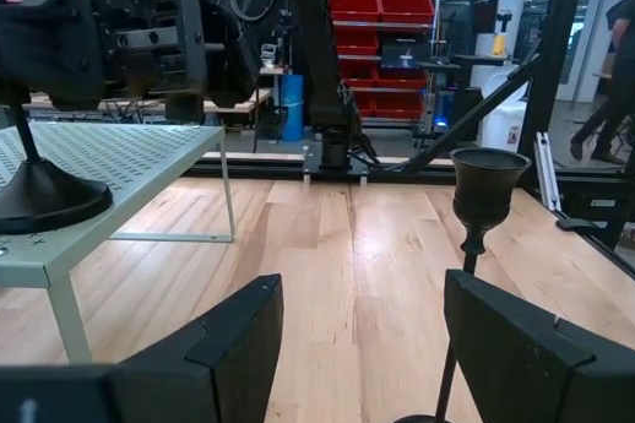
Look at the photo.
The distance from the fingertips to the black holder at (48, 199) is 19.7 centimeters.
